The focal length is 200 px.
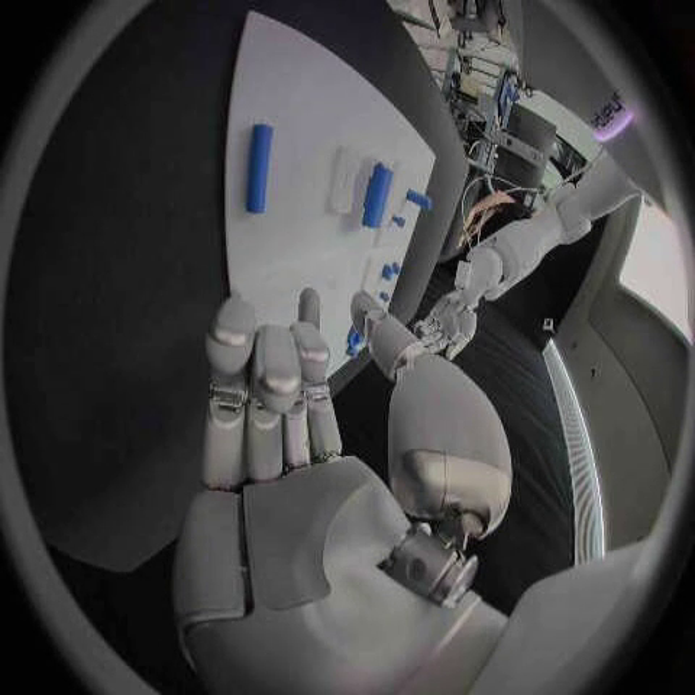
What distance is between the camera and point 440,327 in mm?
431

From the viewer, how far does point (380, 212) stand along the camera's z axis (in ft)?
0.662

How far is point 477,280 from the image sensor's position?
366 mm

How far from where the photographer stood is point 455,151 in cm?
35.7

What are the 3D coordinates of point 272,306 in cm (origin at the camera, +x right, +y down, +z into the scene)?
(-7.2, -3.2, 19.2)

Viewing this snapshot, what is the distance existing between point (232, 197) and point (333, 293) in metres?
0.173

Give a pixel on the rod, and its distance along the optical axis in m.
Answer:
(259, 165), 0.100 m

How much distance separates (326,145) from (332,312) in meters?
0.182

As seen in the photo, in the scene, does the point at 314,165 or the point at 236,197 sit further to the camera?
the point at 314,165

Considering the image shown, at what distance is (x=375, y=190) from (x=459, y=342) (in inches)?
13.40

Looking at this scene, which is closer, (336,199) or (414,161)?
(336,199)

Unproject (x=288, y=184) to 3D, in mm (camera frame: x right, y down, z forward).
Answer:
(-45, -108, 140)

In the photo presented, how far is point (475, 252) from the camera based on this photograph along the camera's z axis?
36.8 centimetres

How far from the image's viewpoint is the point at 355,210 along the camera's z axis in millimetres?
217

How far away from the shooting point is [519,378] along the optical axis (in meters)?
1.302

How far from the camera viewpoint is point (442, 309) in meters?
0.439

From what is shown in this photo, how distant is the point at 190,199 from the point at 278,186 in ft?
0.228

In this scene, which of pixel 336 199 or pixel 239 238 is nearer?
pixel 239 238
